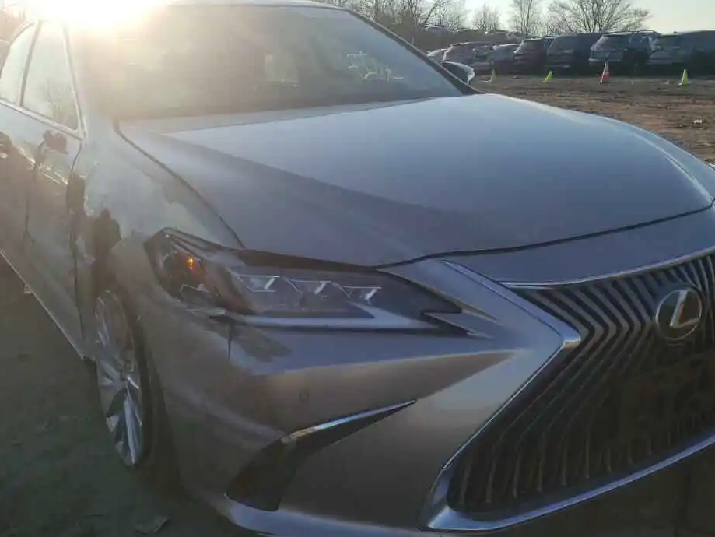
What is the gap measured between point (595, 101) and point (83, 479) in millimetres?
15949

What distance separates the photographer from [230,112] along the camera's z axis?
315 cm

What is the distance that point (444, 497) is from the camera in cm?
199

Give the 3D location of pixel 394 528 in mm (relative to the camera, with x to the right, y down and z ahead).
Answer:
(86, 612, 2026)

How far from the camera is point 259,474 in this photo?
208 cm

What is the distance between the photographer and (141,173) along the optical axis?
259 cm

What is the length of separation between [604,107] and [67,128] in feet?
45.7

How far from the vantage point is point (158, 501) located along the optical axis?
2.76 meters

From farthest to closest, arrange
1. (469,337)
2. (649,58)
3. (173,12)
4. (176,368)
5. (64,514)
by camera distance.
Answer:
(649,58), (173,12), (64,514), (176,368), (469,337)

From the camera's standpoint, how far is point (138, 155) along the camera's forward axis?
2.69 m

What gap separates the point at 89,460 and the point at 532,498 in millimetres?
1710

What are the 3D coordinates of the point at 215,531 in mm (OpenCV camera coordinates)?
(-433, 798, 2605)

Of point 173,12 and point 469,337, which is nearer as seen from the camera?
point 469,337

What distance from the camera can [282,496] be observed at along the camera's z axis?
81.3 inches

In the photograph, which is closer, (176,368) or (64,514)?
(176,368)

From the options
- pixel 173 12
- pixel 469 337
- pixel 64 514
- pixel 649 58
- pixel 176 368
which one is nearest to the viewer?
pixel 469 337

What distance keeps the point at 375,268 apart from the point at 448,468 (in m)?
0.49

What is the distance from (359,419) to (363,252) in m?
0.40

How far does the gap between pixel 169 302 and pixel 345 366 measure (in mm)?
594

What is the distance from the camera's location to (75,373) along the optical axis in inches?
149

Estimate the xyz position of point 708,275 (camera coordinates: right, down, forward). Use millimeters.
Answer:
(891, 17, 2202)

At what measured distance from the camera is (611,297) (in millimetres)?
2008

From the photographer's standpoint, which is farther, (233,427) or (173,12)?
(173,12)
